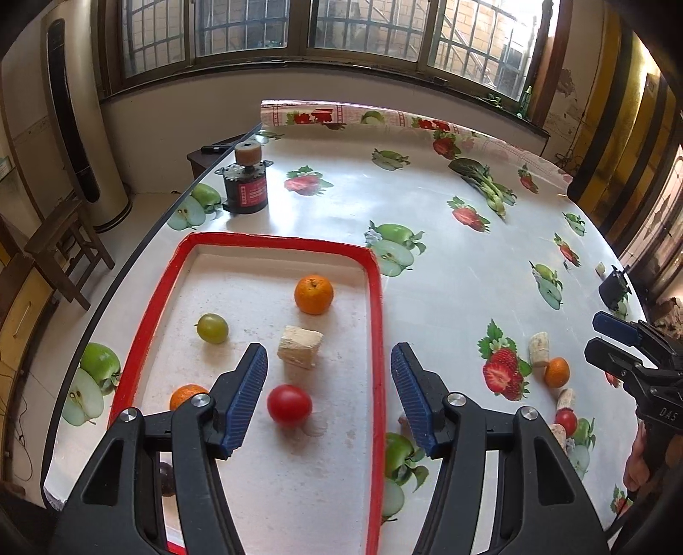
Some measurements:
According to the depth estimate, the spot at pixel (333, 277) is 26.8 centimeters from the camera.
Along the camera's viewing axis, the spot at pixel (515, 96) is 89.1 centimeters out.
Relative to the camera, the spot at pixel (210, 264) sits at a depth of 26.7 centimeters.
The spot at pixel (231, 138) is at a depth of 115.4 centimeters.
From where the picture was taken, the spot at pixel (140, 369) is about 17.4 centimeters away.
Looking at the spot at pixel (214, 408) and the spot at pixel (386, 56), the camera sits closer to the spot at pixel (214, 408).
